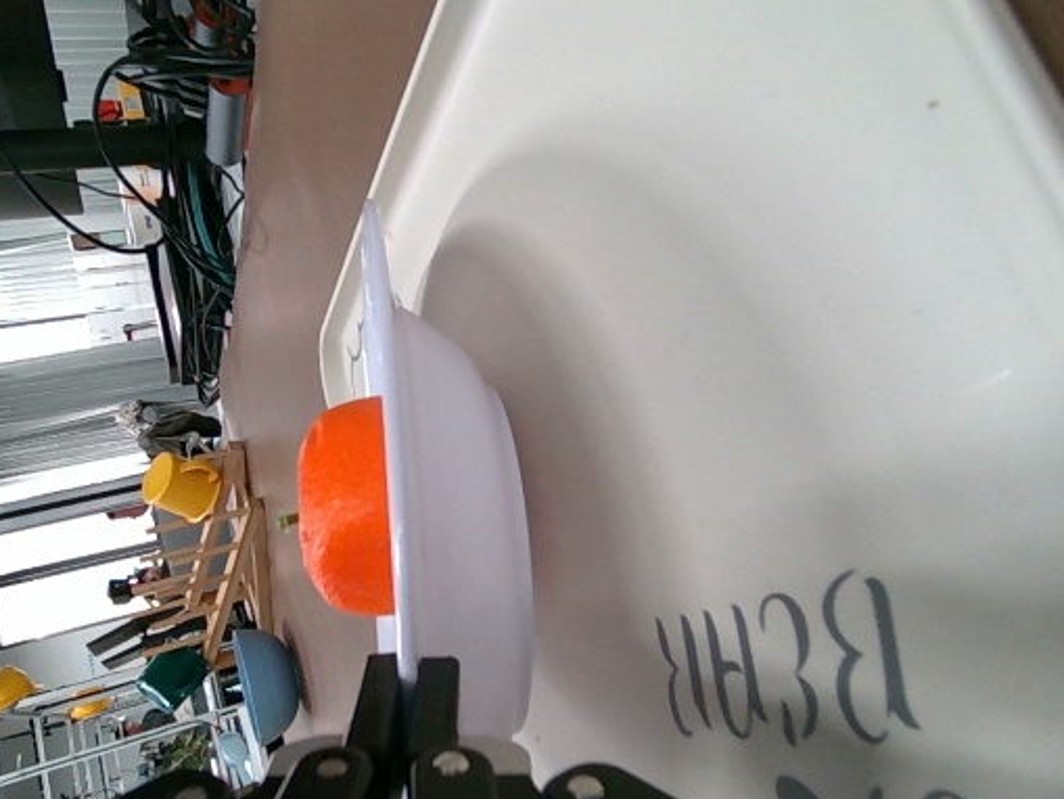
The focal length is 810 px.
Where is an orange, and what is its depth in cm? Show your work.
Location: (343, 463)
Edges: (338, 406), (348, 608)
Span in the image = sqrt((348 - 338)^2 + (608 - 406)^2) = 202 px
True span ≈ 6.2 cm
Distance from the camera = focal length * true span / span in the image = 810 * 6.2 / 202 = 24.9 cm
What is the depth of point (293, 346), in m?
0.61
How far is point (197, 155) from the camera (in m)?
0.82
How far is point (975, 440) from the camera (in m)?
0.12
